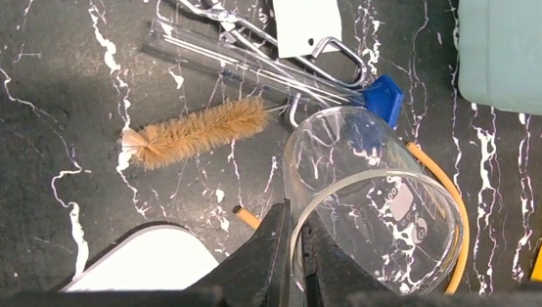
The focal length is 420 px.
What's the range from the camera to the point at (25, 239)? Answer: roughly 25.8 cm
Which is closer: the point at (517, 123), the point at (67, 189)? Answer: the point at (67, 189)
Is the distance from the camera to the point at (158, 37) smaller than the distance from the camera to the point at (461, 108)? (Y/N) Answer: Y
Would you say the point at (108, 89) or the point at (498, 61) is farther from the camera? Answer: the point at (498, 61)
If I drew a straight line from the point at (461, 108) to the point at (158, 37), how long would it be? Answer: roughly 26.7 cm
